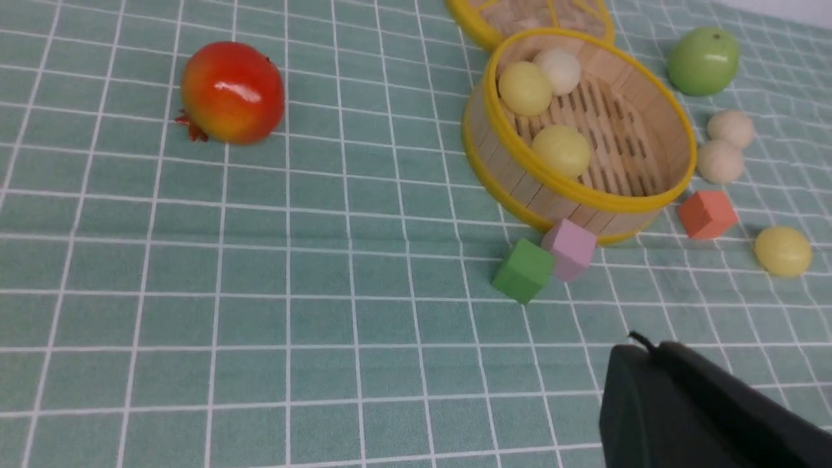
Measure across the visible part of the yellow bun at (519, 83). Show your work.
True span: about 5.4 cm
Edges: (505, 69), (545, 109)
Span in the image = sqrt((545 - 505)^2 + (109 - 69)^2) = 57 px
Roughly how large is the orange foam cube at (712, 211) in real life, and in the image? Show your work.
True span: about 5.0 cm
Edges: (683, 226), (730, 202)
Span in the image = sqrt((730 - 683)^2 + (226 - 202)^2) = 53 px
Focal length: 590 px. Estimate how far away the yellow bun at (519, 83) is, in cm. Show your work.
Distance = focal length * true span / span in the image = 590 * 5.4 / 57 = 55.9 cm
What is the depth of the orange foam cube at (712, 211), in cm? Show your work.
Distance = focal length * true span / span in the image = 590 * 5.0 / 53 = 55.7 cm
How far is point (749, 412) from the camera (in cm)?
9.1
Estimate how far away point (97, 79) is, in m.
0.48
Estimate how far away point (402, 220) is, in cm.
49.3
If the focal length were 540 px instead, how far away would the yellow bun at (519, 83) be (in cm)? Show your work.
Distance = focal length * true span / span in the image = 540 * 5.4 / 57 = 51.2 cm
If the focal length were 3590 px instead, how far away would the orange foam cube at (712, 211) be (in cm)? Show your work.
Distance = focal length * true span / span in the image = 3590 * 5.0 / 53 = 338.7 cm
